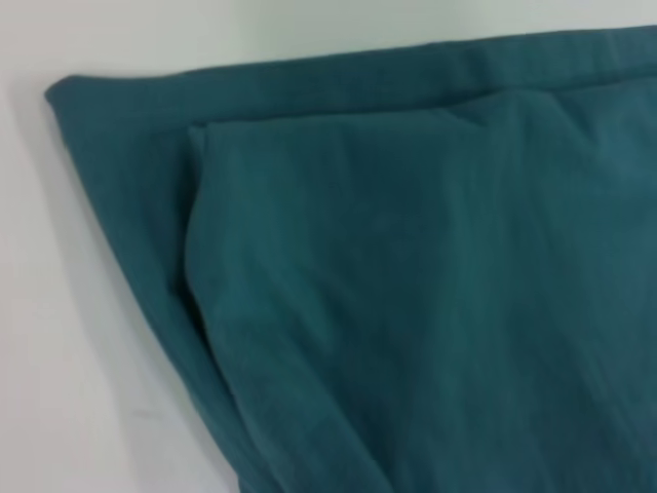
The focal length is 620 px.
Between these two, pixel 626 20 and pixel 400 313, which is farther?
pixel 626 20

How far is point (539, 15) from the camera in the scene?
31.3 centimetres

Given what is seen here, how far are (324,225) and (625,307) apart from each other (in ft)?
0.48

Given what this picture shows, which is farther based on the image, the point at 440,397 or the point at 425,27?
the point at 425,27

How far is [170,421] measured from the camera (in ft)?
0.63

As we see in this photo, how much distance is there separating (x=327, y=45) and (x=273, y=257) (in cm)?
10.5

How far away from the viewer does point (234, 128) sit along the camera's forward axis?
211mm

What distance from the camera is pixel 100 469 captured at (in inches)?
7.18

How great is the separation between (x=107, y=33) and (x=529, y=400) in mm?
203

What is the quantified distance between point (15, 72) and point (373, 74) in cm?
13.4

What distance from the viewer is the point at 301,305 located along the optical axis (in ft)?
0.67

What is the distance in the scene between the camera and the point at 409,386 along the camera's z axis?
207 mm

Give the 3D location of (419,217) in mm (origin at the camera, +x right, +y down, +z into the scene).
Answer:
(36, -12, 228)

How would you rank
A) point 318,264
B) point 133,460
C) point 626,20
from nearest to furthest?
point 133,460
point 318,264
point 626,20

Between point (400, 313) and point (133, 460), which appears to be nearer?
point (133, 460)

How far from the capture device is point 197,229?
0.641 ft

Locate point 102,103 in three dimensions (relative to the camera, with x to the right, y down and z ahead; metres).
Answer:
(-0.073, -0.049, 0.210)

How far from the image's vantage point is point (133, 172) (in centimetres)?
20.8

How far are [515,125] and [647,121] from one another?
90 millimetres

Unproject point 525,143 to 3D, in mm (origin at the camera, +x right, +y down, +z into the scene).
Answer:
(87, -46, 270)

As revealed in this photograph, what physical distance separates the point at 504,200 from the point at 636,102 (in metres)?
0.11

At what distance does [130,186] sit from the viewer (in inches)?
8.14

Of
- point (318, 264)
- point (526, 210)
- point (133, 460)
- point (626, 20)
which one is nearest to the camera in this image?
point (133, 460)
